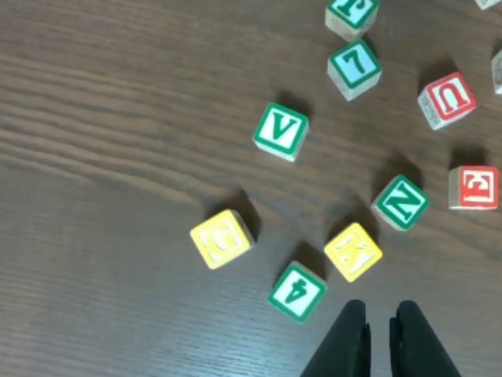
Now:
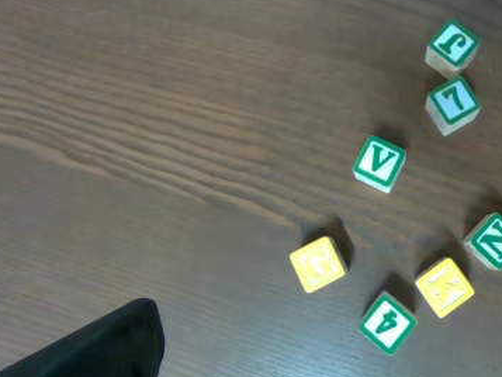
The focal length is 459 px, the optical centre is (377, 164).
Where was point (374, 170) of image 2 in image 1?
[276, 139]
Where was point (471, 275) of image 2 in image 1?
[380, 237]
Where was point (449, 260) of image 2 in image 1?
[356, 225]
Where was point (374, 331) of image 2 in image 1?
[284, 301]
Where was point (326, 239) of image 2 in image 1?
[229, 213]
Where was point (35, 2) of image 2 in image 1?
out of view
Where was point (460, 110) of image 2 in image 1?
[361, 74]
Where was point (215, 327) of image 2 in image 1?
[114, 314]
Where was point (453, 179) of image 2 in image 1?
[358, 144]
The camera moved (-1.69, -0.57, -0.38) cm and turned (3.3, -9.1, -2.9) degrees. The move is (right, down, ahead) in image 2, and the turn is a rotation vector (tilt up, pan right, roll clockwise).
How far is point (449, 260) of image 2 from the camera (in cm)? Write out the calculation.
In image 1: (356, 225)
Lens distortion: small
Without the rotation = (356, 225) rotated by (-3.3, 9.1, 2.9) degrees = (425, 253)
Parallax in x = 425 - 449 = -24 px
Pixels from centre = 425 - 377 = 48 px
Depth = (focal length × move right - pixels from centre × move ahead) / parallax = (459 × (-1.69) - 48 × (-0.38)) / (-24) = (-775.71 - (-18.24)) / (-24) = -757.47 / (-24) = 31.6 cm
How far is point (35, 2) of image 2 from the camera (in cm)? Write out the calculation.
In image 1: out of view, so can't triangulate
Estimated depth ≈ 40.0 cm
